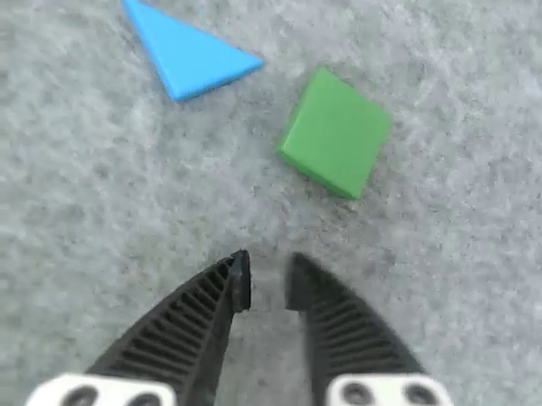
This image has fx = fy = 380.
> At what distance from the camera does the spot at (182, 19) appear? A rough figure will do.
13 cm
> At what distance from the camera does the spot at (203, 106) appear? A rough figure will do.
13 cm
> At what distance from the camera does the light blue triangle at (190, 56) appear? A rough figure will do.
13 cm
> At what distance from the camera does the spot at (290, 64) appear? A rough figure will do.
15 cm
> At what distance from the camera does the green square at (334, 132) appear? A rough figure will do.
14 cm
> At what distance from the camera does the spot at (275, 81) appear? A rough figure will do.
14 cm
